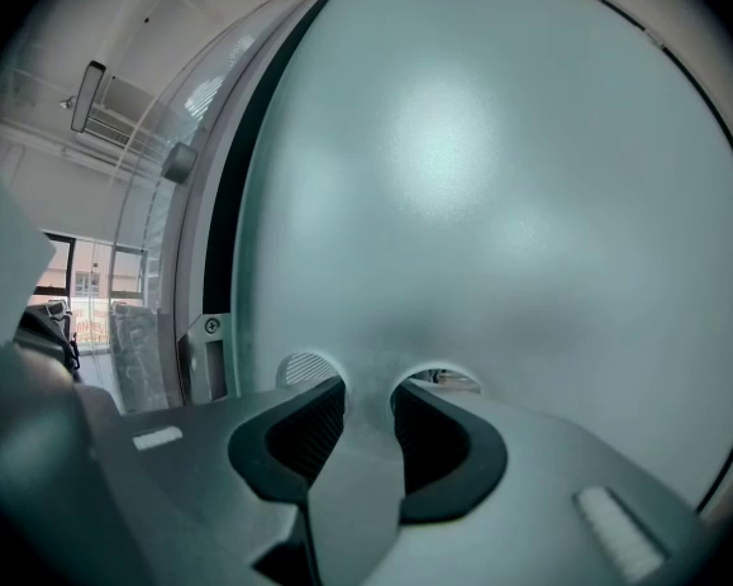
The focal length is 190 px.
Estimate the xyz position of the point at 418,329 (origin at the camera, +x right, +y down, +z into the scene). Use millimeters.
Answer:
(32, 23, 113)

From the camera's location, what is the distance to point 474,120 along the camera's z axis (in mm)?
100

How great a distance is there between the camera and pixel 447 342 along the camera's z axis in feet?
0.363

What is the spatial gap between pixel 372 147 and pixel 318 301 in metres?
0.112

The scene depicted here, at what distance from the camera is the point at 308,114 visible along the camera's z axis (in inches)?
4.66

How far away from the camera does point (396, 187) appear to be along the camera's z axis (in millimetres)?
111

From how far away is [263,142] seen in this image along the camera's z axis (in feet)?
0.403

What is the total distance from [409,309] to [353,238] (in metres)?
0.056

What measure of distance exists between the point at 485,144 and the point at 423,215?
77 mm

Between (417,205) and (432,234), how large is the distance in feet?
0.069

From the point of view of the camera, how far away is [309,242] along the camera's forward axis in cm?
12.0

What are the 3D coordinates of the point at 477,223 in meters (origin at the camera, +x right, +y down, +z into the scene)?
(0.070, -0.044, 0.105)

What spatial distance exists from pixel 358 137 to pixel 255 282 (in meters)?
0.128

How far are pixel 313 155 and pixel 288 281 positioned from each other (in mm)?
94

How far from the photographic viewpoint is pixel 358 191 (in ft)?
0.374

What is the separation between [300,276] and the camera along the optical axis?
0.122 m

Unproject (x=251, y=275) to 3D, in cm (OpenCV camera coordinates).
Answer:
(-8.4, -1.2, 12.7)

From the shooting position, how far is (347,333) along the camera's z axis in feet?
0.390
